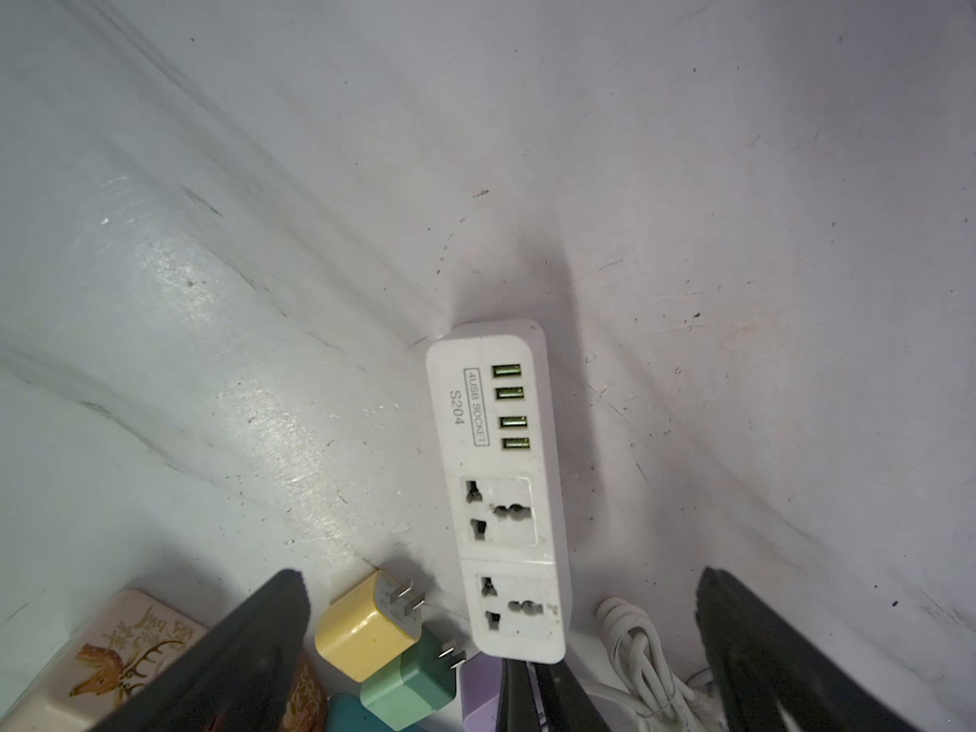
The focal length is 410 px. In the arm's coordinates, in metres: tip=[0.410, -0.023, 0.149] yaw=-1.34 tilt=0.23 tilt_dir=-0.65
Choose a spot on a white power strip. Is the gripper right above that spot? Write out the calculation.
White power strip: at (487, 364)
Spot straight below the gripper: (475, 420)
Offset right in the picture ≈ 0.005 m
Offset up in the picture ≈ 0.023 m
Picture right, in the arm's axes = (cos(yaw), sin(yaw)) = (cos(-1.34), sin(-1.34)) = (0.229, -0.973)
Picture up, in the arm's axes = (-sin(yaw), cos(yaw)) = (0.973, 0.229)
Move = offset right × picture right + offset up × picture up = 0.005 × (0.229, -0.973) + 0.023 × (0.973, 0.229) = (0.024, 0.000) m
New position = tip + move = (0.410, -0.023) + (0.024, 0.000) = (0.434, -0.023) m
Length of the move = √(0.024² + 0.000²) = 0.024 m
Lined up (within 0.02 m)? 0.024 ≥ 0.02, so no
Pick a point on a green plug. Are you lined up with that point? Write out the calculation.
Green plug: at (409, 687)
Spot straight below the gripper: (475, 420)
Offset right in the picture ≈ -0.042 m
Offset up in the picture ≈ -0.173 m
Picture right, in the arm's axes = (cos(yaw), sin(yaw)) = (cos(-1.34), sin(-1.34)) = (0.229, -0.973)
Picture up, in the arm's axes = (-sin(yaw), cos(yaw)) = (0.973, 0.229)
Move = offset right × picture right + offset up × picture up = -0.042 × (0.229, -0.973) + (-0.173) × (0.973, 0.229) = (-0.178, 0.001) m
New position = tip + move = (0.410, -0.023) + (-0.178, 0.001) = (0.232, -0.022) m
Length of the move = √((-0.178)² + 0.001²) = 0.178 m
Lined up (within 0.02 m)? 0.178 ≥ 0.02, so no
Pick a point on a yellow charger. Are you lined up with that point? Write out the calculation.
Yellow charger: at (368, 626)
Spot straight below the gripper: (475, 420)
Offset right in the picture ≈ -0.060 m
Offset up in the picture ≈ -0.124 m
Picture right, in the arm's axes = (cos(yaw), sin(yaw)) = (cos(-1.34), sin(-1.34)) = (0.229, -0.973)
Picture up, in the arm's axes = (-sin(yaw), cos(yaw)) = (0.973, 0.229)
Move = offset right × picture right + offset up × picture up = -0.060 × (0.229, -0.973) + (-0.124) × (0.973, 0.229) = (-0.134, 0.030) m
New position = tip + move = (0.410, -0.023) + (-0.134, 0.030) = (0.276, 0.007) m
Length of the move = √((-0.134)² + 0.030²) = 0.137 m
Lined up (within 0.02 m)? 0.137 ≥ 0.02, so no
